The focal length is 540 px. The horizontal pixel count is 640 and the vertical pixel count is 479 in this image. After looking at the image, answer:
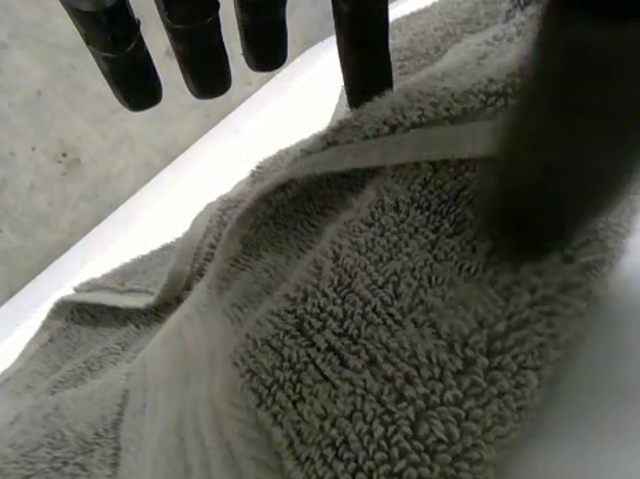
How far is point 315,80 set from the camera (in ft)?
2.093

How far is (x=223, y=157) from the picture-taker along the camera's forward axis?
0.560 metres

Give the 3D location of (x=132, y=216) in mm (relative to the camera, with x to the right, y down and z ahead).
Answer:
(-188, -23, 563)

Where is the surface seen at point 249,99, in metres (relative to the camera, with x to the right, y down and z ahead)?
(-0.097, -0.196, 0.771)

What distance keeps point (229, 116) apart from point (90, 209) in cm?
23.3

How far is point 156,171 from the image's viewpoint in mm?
674

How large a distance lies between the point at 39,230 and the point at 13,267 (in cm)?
4.5

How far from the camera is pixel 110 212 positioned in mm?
628

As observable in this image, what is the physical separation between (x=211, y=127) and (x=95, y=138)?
0.157 m

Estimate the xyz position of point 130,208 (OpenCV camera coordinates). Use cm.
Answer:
(-20.2, -3.3, 59.8)

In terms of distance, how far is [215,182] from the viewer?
0.496 m

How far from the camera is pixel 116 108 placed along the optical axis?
0.653 meters

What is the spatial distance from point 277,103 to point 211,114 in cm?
13.9

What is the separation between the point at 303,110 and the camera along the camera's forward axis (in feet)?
1.765

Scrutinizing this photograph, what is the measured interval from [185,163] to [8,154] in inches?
6.82

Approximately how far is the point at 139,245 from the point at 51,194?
0.630 feet

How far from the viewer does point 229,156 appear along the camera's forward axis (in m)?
0.551

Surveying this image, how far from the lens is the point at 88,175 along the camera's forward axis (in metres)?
0.618
